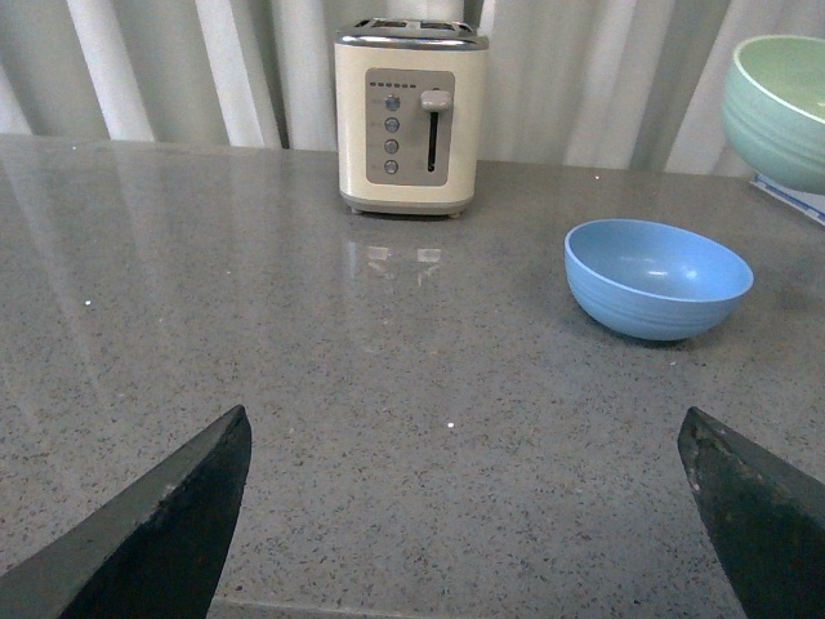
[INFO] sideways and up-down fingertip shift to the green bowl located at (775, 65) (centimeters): right 26.5 / up 4.2
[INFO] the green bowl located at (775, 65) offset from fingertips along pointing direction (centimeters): 34.9
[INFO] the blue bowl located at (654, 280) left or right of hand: right
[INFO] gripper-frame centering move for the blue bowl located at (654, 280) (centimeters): right 20.5 / down 12.8
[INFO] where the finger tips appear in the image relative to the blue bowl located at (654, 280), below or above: below
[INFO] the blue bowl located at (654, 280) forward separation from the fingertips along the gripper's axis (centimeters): 32.9
